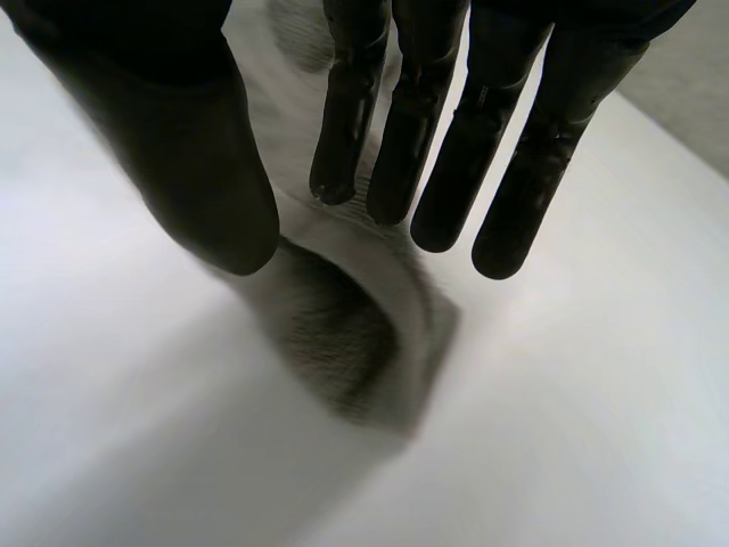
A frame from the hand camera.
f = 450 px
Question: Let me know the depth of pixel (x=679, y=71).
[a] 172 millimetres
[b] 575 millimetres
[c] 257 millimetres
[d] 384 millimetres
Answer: [b]

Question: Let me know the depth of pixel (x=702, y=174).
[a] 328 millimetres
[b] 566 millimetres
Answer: [b]

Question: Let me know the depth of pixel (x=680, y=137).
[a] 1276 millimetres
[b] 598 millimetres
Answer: [b]

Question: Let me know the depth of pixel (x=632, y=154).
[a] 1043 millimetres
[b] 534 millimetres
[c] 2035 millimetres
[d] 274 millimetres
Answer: [b]

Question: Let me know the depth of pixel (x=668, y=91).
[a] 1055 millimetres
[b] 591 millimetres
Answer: [b]

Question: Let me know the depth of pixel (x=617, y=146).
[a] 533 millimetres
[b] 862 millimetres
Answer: [a]

